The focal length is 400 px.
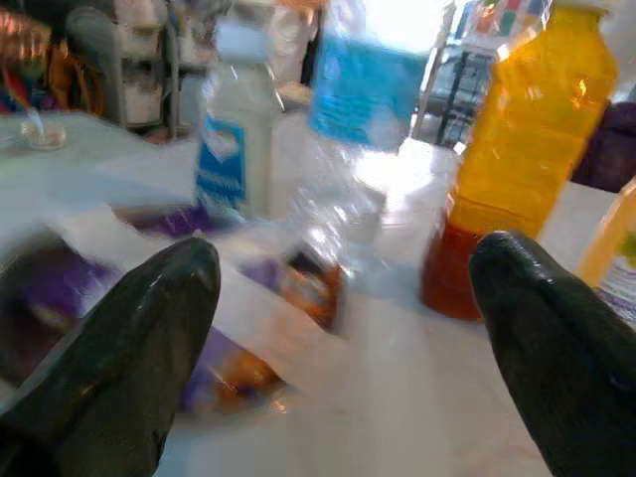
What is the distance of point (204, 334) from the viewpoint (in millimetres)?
91

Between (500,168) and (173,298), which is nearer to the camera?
(173,298)

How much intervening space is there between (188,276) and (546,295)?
67 millimetres

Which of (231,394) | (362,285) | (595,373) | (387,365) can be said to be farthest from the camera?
(362,285)

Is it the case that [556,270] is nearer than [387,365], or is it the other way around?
[556,270]

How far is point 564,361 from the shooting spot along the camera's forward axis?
0.065 m

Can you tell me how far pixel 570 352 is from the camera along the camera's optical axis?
0.064 m

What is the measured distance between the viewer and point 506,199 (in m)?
0.242

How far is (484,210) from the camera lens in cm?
24.9

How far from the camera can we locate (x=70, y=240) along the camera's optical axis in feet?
0.731

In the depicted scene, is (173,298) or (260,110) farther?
(260,110)

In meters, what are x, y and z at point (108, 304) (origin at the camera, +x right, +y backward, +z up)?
(-0.035, -0.067, -0.012)

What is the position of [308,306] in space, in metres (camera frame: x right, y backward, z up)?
(-0.005, -0.218, -0.038)

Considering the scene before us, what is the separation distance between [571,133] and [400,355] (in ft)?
0.506

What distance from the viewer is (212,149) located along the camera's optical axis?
0.868 feet

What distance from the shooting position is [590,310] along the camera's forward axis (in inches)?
2.55

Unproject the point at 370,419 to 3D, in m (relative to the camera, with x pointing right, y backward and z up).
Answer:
(0.025, -0.188, -0.086)

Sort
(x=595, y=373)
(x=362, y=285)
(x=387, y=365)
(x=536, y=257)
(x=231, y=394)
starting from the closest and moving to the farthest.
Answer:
(x=595, y=373), (x=536, y=257), (x=231, y=394), (x=387, y=365), (x=362, y=285)

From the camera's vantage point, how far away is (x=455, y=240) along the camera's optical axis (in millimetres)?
258

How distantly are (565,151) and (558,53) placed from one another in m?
0.052

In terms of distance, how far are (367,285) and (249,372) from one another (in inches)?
5.33

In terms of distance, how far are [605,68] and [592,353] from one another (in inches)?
8.05

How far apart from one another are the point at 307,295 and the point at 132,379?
0.547 feet
